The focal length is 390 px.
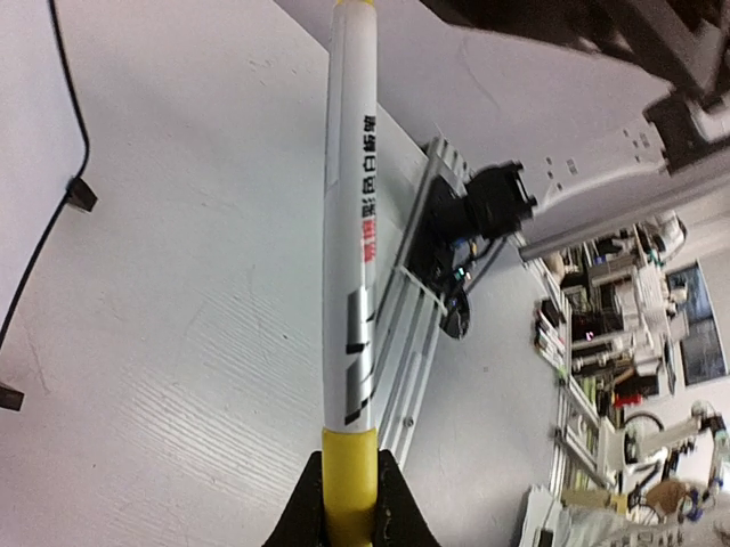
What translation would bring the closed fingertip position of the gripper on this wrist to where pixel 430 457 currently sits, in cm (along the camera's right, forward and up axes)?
(9.0, 32.7, -17.6)

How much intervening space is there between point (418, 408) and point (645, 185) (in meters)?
0.571

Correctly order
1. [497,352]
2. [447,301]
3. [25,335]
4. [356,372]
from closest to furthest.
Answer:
[356,372], [25,335], [447,301], [497,352]

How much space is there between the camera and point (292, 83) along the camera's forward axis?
464 mm

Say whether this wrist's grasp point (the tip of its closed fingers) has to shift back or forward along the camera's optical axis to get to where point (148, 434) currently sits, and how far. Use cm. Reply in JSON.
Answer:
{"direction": "forward", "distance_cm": 14.7}

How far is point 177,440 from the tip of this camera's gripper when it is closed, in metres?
0.225

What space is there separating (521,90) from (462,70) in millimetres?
100

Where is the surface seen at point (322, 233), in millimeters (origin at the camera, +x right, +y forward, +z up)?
(-36, 420, 36)

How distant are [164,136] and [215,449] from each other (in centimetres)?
28.0

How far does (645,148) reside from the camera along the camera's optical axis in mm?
361

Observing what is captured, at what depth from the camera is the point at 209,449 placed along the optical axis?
0.268 metres

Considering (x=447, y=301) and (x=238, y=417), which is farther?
(x=447, y=301)

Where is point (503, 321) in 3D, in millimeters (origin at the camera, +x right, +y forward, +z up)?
(257, 635, -96)

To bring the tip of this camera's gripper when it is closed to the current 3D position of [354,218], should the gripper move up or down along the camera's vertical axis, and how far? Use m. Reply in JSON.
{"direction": "up", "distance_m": 0.060}

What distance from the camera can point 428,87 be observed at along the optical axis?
574 millimetres

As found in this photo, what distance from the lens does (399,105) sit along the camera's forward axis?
2.015 feet

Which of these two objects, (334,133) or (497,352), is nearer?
(334,133)

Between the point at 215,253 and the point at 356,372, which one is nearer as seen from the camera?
the point at 356,372

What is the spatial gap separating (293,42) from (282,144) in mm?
200

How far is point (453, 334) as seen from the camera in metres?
0.514

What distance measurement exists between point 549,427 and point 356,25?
801mm

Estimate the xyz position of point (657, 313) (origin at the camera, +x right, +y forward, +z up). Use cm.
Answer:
(141.3, 142.8, -22.1)

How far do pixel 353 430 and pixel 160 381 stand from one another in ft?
0.823

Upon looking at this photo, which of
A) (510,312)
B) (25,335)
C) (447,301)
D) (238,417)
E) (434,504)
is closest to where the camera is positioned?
(25,335)

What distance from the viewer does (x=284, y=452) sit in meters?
0.310

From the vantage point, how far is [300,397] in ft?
1.116

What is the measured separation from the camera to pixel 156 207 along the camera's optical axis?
0.983 ft
